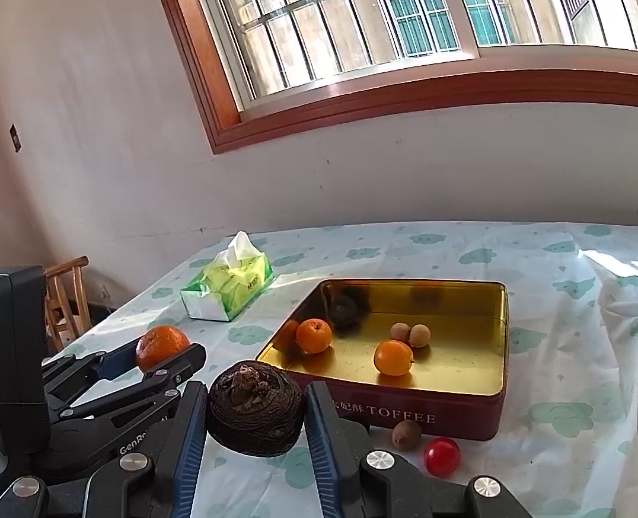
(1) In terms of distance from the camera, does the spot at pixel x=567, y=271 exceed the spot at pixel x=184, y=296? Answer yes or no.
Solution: no
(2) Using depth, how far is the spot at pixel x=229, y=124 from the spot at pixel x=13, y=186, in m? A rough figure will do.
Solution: ~2.34 meters
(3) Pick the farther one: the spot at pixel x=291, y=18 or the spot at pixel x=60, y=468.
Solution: the spot at pixel x=291, y=18
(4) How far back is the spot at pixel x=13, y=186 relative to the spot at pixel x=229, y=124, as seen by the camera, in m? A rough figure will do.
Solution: ~1.05 meters
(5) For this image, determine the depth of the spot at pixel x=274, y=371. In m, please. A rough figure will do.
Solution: ~0.12 meters
